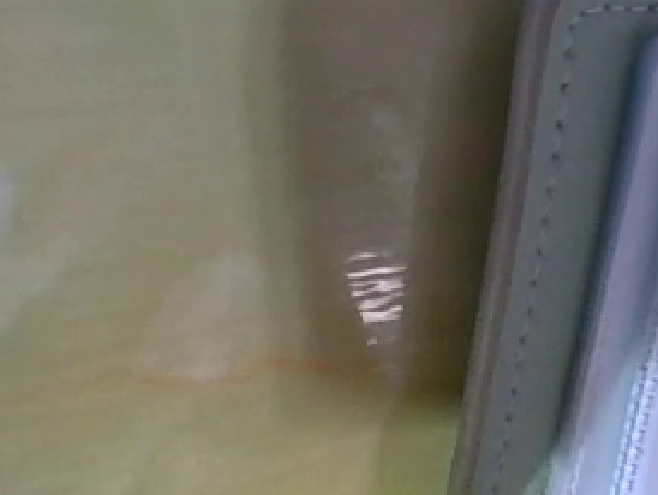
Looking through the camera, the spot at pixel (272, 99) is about 0.073 metres away.
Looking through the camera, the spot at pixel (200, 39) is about 0.069 metres away.
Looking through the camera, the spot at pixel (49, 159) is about 0.068 metres away.
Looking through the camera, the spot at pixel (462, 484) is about 0.093 metres away.
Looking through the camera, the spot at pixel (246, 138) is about 0.074 metres away.
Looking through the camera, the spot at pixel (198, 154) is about 0.073 metres away.
